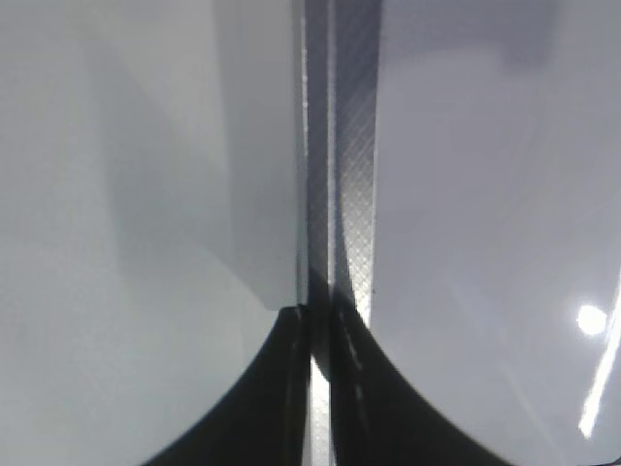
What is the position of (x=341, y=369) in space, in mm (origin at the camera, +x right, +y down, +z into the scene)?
(6, 30, 94)

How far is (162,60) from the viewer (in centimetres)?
10.1

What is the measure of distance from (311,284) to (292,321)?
1.3 cm

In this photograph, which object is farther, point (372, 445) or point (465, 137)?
point (465, 137)

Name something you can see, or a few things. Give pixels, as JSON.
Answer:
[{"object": "frame strip", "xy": [340, 175]}]

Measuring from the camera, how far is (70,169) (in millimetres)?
108

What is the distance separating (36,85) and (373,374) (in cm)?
9.2

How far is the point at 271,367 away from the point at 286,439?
0.02 meters

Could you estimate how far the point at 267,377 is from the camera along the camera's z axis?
8.4cm

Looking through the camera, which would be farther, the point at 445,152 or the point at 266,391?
the point at 445,152

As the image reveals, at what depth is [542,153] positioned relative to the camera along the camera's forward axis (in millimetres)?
115

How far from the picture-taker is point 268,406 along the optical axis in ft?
0.25

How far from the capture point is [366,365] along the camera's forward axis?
0.09 m

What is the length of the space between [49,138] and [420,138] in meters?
0.08

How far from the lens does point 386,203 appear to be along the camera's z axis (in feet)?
0.38

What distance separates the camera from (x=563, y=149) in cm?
11.5

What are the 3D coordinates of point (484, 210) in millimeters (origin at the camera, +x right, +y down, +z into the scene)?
(43, -2, 119)
